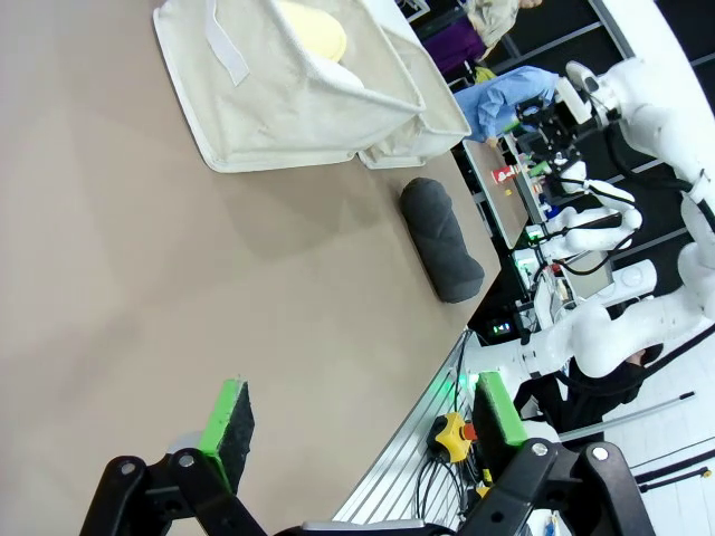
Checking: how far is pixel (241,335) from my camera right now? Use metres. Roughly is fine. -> 0.32 m
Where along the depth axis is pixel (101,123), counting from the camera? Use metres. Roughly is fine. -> 0.26 m
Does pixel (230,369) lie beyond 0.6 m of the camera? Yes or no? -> No
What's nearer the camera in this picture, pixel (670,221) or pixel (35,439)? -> Pixel (35,439)
